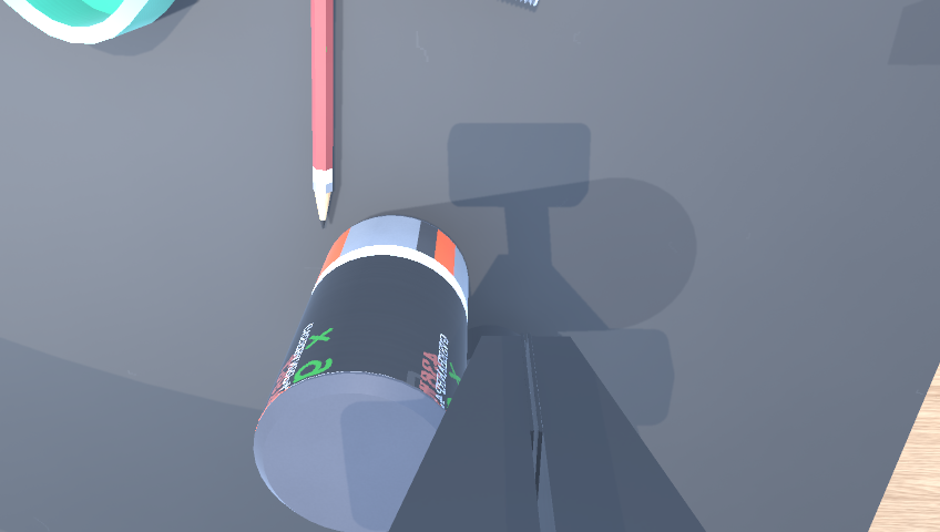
**Question:** How far away along the pointing direction is the pencil near (x=322, y=102) from the gripper fingertips (mm)? Answer in a sentence.
**Answer:** Along where the gripper points, the separation between its tips and the pencil near (x=322, y=102) is 158 mm.

**Question:** Forward gap along the gripper's axis between gripper tips and the can near (x=367, y=375) (mm)? Answer in a sentence.
**Answer:** In the gripper's forward direction, the gap from the tips to the can near (x=367, y=375) measures 49 mm.

**Question:** In the image seen by the wrist camera, must the arm shift upward or downward to aim at the pencil near (x=322, y=102)? Answer in a sentence.
**Answer:** To be aimed dead at the pencil near (x=322, y=102), I should move in my camera view up.

**Question:** does the gripper need to shift left to line up with the pencil near (x=322, y=102)
Return a boolean.
**Answer:** true

**Question:** do i go right to grab the can near (x=367, y=375)? Return a boolean.
**Answer:** false

**Question:** Question for the scene: gripper goes 390 mm ahead in its facing direction — is the surface at (x=642, y=313) still beyond it? Return a boolean.
**Answer:** false

